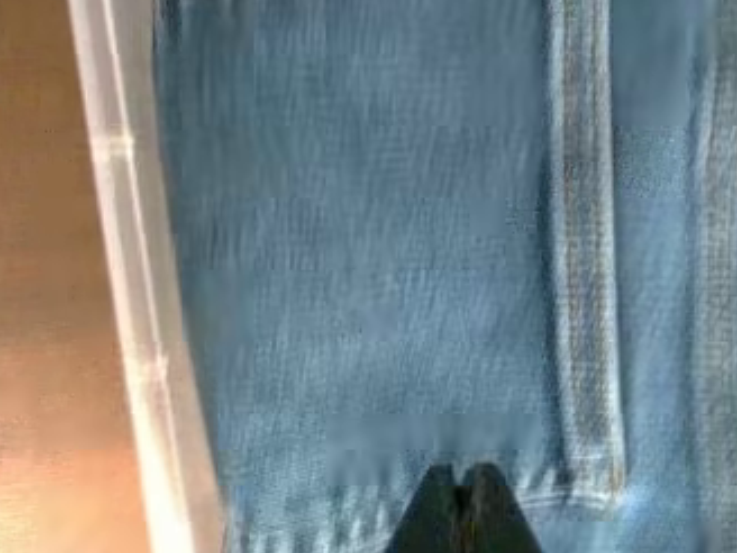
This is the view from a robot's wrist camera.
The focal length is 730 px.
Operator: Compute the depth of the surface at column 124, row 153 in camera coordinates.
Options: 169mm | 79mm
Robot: 169mm
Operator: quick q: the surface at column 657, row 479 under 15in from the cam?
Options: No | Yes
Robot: Yes
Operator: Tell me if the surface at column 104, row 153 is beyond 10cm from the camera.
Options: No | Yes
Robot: Yes
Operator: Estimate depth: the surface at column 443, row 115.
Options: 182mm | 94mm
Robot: 182mm
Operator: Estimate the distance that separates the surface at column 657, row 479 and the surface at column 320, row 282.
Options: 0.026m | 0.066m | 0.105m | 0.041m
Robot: 0.105m
